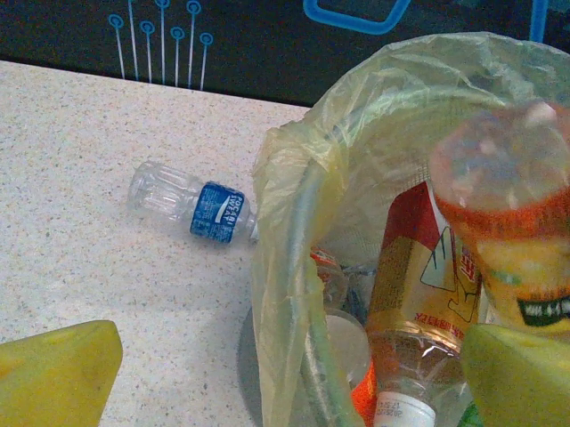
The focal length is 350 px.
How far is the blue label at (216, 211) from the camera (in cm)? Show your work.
Actual span ≈ 5.9 cm
Edges: (208, 237), (225, 186)
Span in pixels = √((225 − 208)² + (237 − 186)²) = 54 px
Distance from the camera = focal length × actual span ÷ span in pixels = 350 × 5.9 ÷ 54 = 38.2 cm
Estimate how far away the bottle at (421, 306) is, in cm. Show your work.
Actual span ≈ 6.4 cm
Edges: (370, 301), (477, 312)
Span in pixels = √((477 − 370)² + (312 − 301)²) = 108 px
Distance from the camera = focal length × actual span ÷ span in pixels = 350 × 6.4 ÷ 108 = 20.7 cm
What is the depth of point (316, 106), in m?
0.16
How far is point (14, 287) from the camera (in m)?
0.34
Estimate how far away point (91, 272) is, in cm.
36.5
